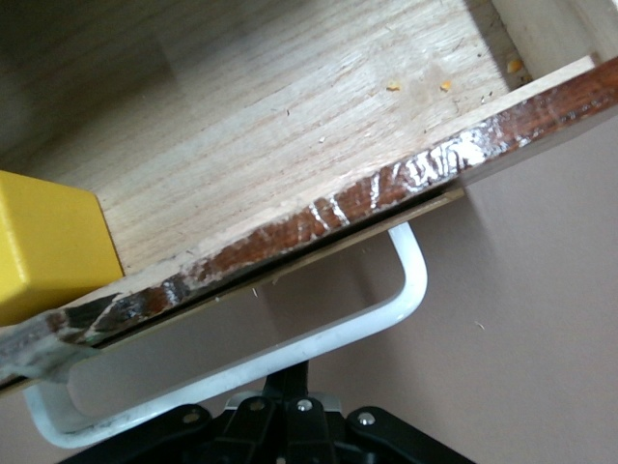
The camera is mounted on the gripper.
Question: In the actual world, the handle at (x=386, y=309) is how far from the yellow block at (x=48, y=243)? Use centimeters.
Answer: 14.0 cm.

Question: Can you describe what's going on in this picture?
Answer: An open wooden drawer is seen from above at a tilt, with a yellow block inside and a few small crumbs on its base. Its front edge has a shiny brown strip and a white handle, and a black gripper reaches in from the bottom of the view.

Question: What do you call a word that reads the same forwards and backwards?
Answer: A word that reads the same in both directions is called a palindrome.

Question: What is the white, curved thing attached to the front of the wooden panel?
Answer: A handle

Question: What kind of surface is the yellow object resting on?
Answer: It is resting on the pale, wood-grained bottom of a drawer.

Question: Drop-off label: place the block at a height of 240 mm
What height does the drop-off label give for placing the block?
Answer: 240 mm

